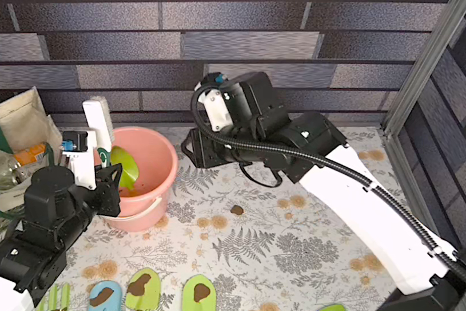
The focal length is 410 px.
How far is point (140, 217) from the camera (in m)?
0.873
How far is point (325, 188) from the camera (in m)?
0.496
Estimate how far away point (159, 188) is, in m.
0.872
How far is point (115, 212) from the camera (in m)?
0.658
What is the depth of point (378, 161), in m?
1.157
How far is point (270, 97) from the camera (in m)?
0.552
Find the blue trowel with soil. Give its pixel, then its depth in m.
(104, 300), 0.894 m
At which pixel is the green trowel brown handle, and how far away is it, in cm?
(143, 291), 91.1 cm
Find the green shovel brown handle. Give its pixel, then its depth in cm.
(199, 294), 90.9 cm
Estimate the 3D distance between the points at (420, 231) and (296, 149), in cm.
16.4
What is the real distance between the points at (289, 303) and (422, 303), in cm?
47.8
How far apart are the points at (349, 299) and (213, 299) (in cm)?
29.7
